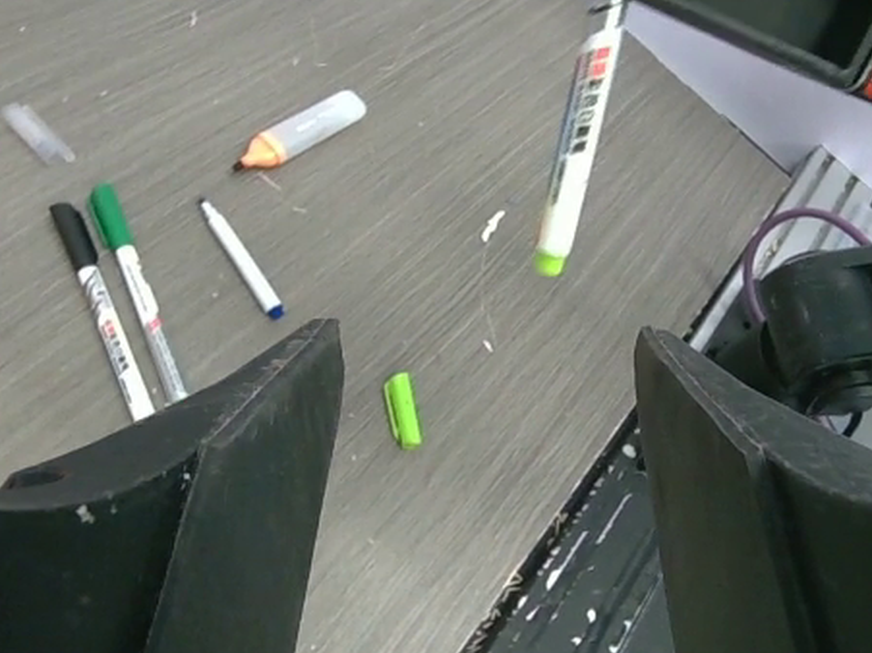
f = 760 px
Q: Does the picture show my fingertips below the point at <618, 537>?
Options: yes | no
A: no
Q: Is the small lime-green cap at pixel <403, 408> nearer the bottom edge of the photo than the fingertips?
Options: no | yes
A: yes
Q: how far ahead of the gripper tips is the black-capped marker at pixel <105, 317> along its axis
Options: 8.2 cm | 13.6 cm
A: 13.6 cm
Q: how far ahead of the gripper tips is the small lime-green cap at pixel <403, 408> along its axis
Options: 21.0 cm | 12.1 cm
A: 12.1 cm
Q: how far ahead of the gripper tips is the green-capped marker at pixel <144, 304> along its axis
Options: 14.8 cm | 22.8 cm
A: 14.8 cm
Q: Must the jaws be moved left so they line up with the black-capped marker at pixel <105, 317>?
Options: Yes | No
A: Yes
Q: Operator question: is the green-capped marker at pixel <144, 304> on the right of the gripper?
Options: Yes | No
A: No
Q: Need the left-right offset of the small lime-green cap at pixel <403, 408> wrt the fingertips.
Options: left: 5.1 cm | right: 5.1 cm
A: left: 5.1 cm
